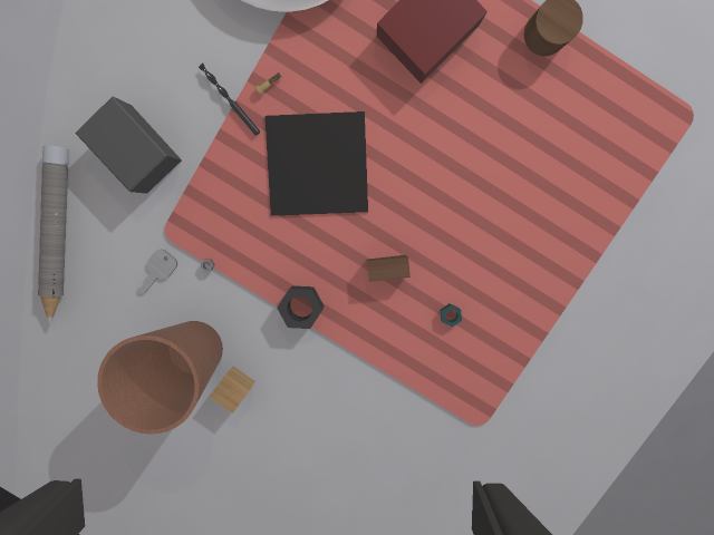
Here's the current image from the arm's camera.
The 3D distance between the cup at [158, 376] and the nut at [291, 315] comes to 11.6 cm.
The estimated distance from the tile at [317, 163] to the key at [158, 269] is 16.0 cm.
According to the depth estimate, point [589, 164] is 38.5 cm from the camera.
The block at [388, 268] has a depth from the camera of 37.7 cm.
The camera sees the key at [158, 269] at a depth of 39.9 cm.
